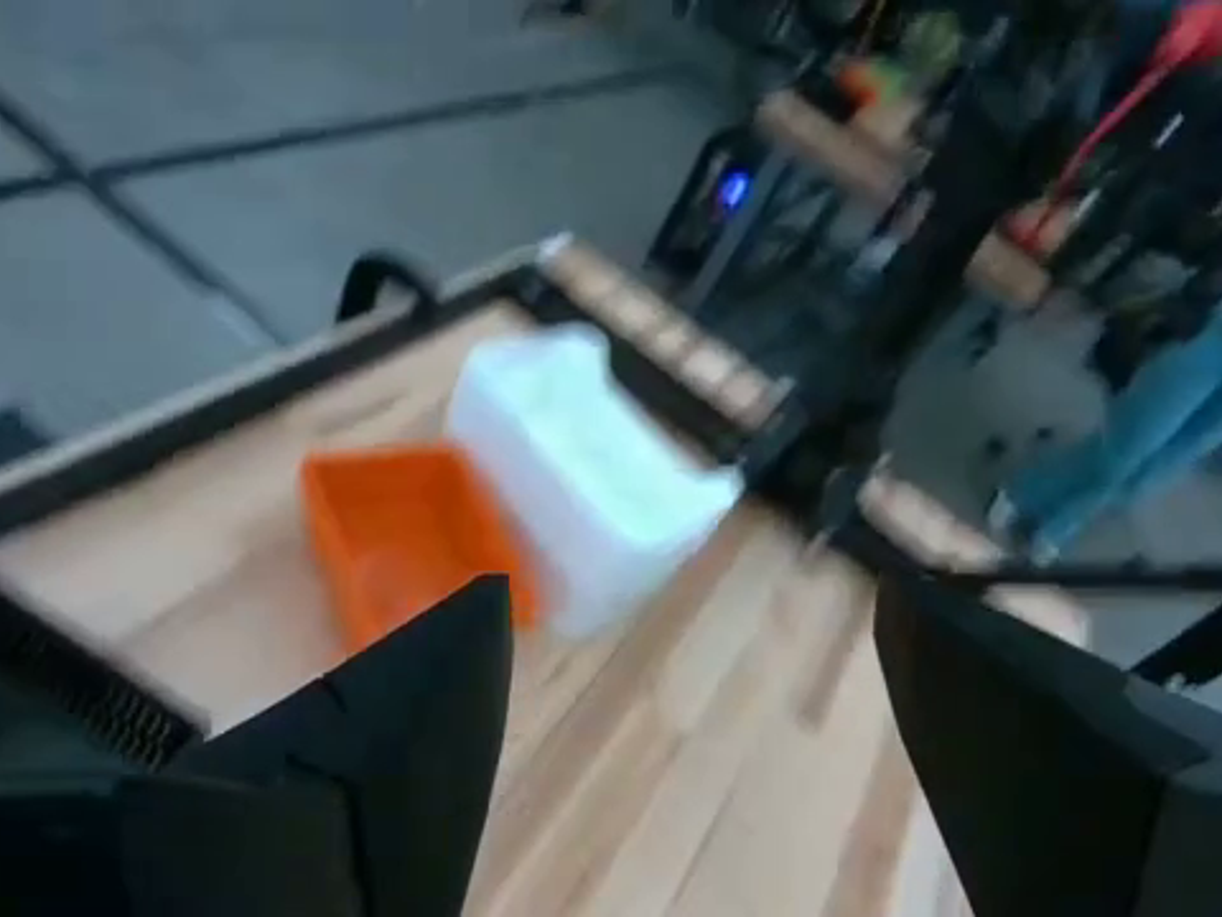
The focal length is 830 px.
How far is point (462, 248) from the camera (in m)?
2.51
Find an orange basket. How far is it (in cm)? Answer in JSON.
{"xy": [411, 533], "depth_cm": 60.4}
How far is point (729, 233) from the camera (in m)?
2.52
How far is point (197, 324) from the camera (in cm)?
182.8
